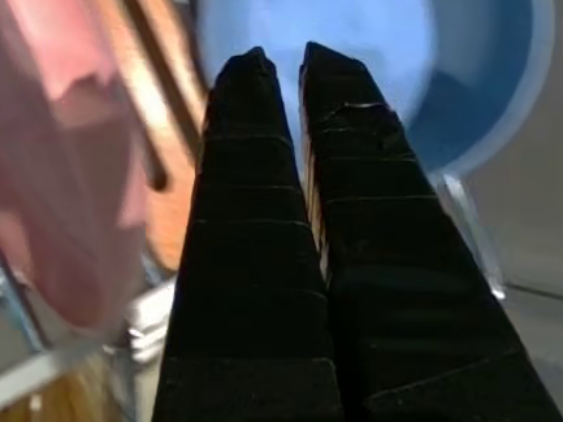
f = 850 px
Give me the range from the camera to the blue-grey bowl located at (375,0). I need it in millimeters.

Approximately 328 millimeters.

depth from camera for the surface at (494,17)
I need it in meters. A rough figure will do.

The camera is 0.30 meters from the surface at (494,17).

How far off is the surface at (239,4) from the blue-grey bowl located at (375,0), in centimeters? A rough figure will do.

It comes to 5 centimeters.

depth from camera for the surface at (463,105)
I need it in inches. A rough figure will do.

I'd estimate 12 inches.

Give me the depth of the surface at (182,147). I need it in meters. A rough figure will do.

I'd estimate 0.32 meters.

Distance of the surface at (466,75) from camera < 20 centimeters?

nope

